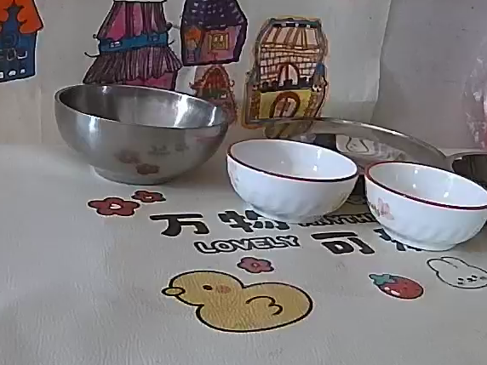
Input: From this photo, how wide is the steel bowl @ (x=140, y=136)? Roughly is fine. Tell me briefly.
Output: The steel bowl @ (x=140, y=136) is roughly 4 inches across.
Input: Work out how far the steel bowl @ (x=140, y=136) is from the red-rimmed white bowl @ (x=428, y=209). Roughly is fine. Tell me briefly.
Output: From the steel bowl @ (x=140, y=136) to the red-rimmed white bowl @ (x=428, y=209) it is 7 inches.
